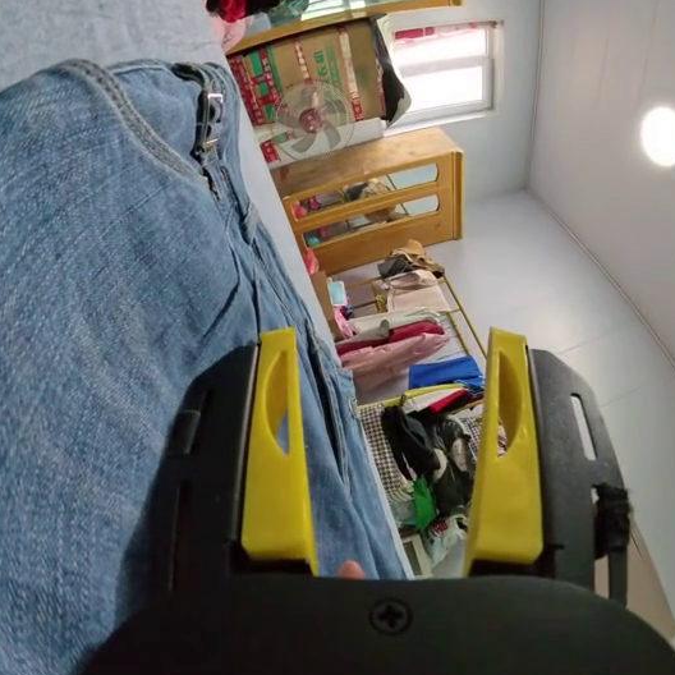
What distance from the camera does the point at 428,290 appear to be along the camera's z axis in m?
2.89

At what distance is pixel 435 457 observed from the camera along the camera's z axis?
1.70 m

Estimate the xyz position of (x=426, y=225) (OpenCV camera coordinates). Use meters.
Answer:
(0.908, -1.176, 3.566)

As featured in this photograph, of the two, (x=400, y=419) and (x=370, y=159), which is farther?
(x=370, y=159)

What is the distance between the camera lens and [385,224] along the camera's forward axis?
11.511 ft

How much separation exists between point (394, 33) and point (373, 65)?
980 millimetres

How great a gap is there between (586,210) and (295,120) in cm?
306.6

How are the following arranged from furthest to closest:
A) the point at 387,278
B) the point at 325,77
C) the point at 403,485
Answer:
the point at 387,278, the point at 325,77, the point at 403,485

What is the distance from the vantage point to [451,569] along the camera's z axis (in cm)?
208.6

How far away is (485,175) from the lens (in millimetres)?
3892

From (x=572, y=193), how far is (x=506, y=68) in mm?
1549

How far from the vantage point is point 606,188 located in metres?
2.62

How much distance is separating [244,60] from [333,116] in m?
0.80

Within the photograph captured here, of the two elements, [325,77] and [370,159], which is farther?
[370,159]

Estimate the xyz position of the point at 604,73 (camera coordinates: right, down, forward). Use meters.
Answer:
(2.197, -2.321, 2.008)

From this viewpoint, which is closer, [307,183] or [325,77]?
[325,77]

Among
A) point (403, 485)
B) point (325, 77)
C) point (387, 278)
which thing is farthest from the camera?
point (387, 278)

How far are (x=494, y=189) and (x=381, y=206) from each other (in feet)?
5.96

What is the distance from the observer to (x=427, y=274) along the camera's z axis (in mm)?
2994

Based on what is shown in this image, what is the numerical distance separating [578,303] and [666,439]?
1.53 meters

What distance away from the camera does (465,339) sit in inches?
118.95

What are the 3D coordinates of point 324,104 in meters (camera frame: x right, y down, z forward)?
(-0.121, -1.383, 1.890)

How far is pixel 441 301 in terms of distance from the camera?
281.3 cm
